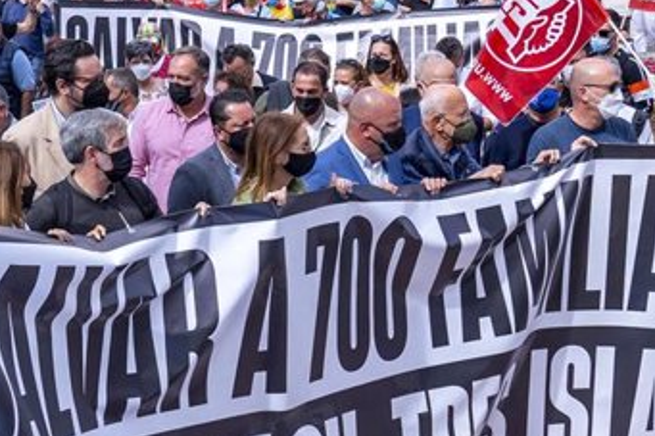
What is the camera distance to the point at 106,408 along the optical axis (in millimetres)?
4136

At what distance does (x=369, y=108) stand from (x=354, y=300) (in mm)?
1359

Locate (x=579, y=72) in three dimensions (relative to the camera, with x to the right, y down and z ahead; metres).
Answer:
(1.14, -0.66, 5.74)

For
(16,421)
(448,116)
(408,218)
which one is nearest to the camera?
(16,421)

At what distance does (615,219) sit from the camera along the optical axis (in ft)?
16.8

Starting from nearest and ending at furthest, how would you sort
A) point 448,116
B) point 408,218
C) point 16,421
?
point 16,421
point 408,218
point 448,116

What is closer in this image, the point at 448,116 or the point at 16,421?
the point at 16,421

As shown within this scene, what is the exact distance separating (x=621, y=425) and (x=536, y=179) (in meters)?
1.15

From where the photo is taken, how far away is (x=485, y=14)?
28.0ft

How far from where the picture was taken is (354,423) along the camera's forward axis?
4.72 meters

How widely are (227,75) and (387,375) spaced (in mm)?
3431

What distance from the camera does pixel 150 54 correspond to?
8.58 m

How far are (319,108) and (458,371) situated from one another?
2.30 meters

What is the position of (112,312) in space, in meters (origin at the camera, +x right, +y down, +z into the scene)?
(-0.68, 0.30, 4.10)

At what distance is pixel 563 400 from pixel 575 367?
148mm

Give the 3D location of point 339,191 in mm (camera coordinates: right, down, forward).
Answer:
(41, -96, 4542)

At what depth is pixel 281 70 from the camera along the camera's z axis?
871 centimetres

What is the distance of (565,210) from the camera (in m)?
5.02

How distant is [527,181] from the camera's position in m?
4.97

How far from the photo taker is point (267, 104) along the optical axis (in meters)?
7.57

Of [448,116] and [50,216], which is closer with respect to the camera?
[50,216]

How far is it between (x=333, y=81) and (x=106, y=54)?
2016mm

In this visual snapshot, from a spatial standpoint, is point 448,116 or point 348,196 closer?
point 348,196
